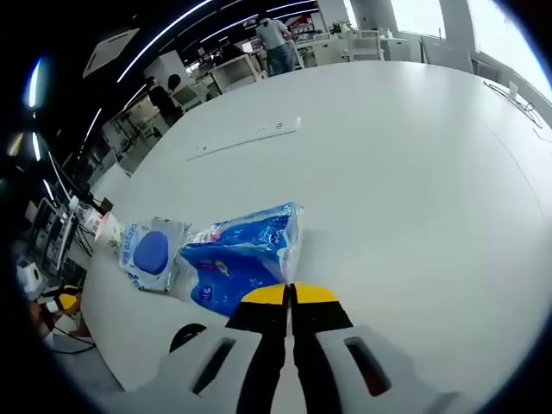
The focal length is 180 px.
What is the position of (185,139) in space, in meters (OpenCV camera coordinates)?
(-0.345, -0.219, 0.549)

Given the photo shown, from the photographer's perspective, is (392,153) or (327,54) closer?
(392,153)

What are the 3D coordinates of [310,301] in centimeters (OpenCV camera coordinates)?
(1.4, 5.3, 8.5)

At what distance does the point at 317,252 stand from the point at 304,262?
0.69 inches

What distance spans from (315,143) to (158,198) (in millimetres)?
370

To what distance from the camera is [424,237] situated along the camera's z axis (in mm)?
144

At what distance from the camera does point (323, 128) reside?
310 mm

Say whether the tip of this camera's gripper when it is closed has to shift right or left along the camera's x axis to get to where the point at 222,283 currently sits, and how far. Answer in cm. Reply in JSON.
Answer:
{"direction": "left", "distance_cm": 6.6}

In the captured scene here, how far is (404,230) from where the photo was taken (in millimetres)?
157

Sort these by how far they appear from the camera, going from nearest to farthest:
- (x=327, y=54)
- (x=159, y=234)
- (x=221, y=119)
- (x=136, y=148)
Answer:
(x=159, y=234), (x=221, y=119), (x=327, y=54), (x=136, y=148)

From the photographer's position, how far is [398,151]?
0.223 metres

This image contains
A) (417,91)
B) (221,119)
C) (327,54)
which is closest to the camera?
(417,91)

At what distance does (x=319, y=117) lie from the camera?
34.1 cm

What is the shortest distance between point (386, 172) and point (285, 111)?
0.299 metres

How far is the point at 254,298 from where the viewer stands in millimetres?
88

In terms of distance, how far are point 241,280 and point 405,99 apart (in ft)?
1.570

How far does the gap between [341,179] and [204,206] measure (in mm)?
212

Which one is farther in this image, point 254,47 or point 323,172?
point 254,47

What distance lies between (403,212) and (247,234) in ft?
0.535

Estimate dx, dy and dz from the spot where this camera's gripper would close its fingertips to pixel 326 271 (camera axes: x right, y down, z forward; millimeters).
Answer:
(29, 12, 35)

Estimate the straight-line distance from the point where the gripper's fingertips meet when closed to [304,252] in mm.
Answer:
56

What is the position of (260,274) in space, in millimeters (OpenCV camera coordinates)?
(-19, 59, 138)

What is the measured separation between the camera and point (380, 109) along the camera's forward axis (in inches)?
11.97

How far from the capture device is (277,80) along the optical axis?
667mm

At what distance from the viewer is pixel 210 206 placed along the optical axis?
0.274 metres

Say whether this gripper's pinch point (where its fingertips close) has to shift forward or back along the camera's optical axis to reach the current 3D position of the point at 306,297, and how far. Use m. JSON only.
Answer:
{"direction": "back", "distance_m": 0.038}

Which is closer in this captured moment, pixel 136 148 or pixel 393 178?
pixel 393 178
